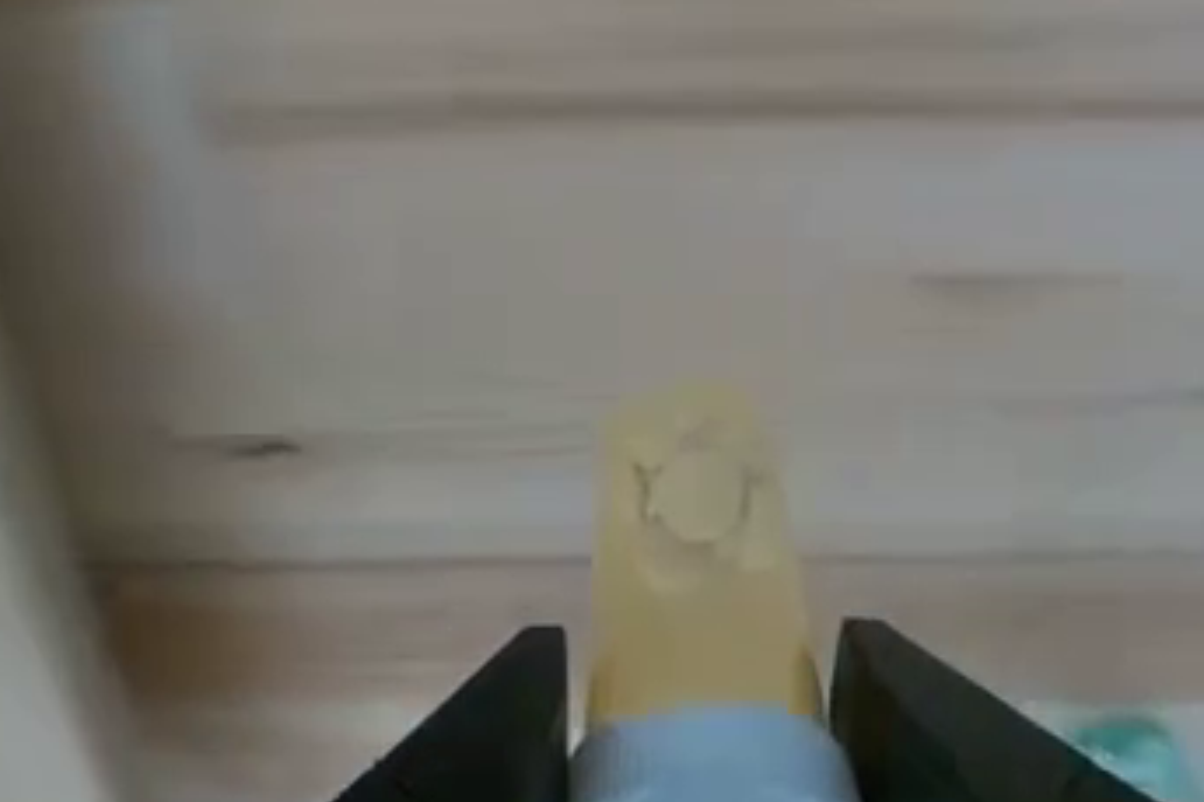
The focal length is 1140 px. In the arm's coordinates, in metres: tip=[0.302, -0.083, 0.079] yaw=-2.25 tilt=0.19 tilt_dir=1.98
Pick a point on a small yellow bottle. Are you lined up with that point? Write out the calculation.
Small yellow bottle: pixel (691, 604)
Spot straight below the gripper: (691, 670)
Gap right in the image ≈ -0.001 m
Gap up in the image ≈ 0.007 m
Image right, in the arm's axes = (cos(yaw), sin(yaw)) = (cos(-2.25), sin(-2.25)) = (-0.628, -0.778)
Image up, in the arm's axes = (-sin(yaw), cos(yaw)) = (0.778, -0.628)
Move = gap right × image right + gap up × image up = -0.001 × (-0.628, -0.778) + 0.007 × (0.778, -0.628) = (0.006, -0.004) m
New position = tip + move = (0.302, -0.083) + (0.006, -0.004) = (0.308, -0.087) m
Distance to move = √(0.006² + (-0.004)²) = 0.007 m
Lined up (within 0.02 m)? 0.007 < 0.02, so yes
